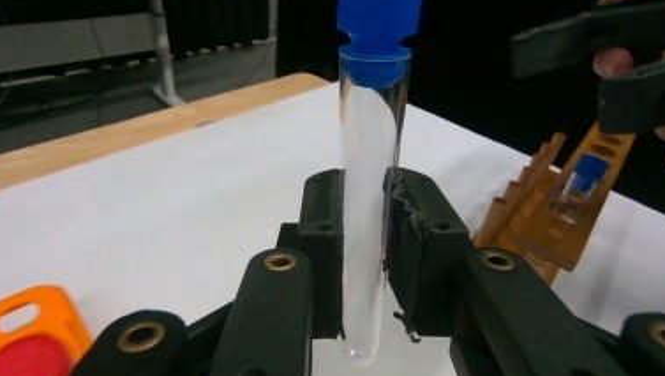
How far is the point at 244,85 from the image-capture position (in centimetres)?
202.7

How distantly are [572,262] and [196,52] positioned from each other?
2.408 metres

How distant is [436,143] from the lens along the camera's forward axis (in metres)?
0.485

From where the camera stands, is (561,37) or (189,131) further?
(189,131)

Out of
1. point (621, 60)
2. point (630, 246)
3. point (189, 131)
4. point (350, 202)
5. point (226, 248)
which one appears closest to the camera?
point (350, 202)

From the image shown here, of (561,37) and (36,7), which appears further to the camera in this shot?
(36,7)

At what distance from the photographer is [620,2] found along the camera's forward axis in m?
0.218

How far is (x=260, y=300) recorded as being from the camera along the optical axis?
2.40 inches

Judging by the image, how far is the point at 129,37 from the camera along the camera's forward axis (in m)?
1.584

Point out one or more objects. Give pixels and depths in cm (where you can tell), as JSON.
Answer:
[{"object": "upright clear tube", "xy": [367, 196]}, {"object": "wooden rack", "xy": [549, 209], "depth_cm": 25.1}]

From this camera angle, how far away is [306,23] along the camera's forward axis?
4.472 ft

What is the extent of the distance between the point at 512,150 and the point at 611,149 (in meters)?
0.164

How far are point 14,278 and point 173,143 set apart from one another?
0.196 meters

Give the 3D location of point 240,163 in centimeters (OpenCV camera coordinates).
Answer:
(-9.6, -2.6, 40.0)

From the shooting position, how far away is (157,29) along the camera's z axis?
1572mm

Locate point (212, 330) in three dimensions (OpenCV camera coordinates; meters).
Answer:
(-0.021, 0.025, 0.067)

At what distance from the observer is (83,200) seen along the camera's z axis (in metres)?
0.327

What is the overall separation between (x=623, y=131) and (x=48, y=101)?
6.814 ft
